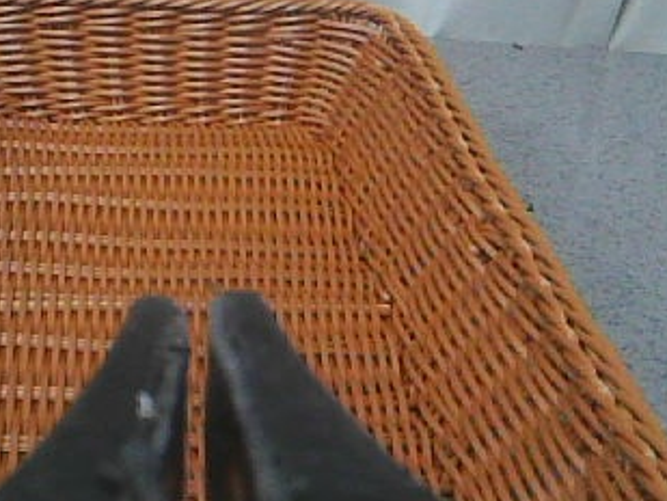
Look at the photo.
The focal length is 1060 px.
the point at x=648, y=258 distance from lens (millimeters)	498
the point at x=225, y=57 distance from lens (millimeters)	498
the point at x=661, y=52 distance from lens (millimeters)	695
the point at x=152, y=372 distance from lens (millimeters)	89
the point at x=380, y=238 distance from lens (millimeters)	432
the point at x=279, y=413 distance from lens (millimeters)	84
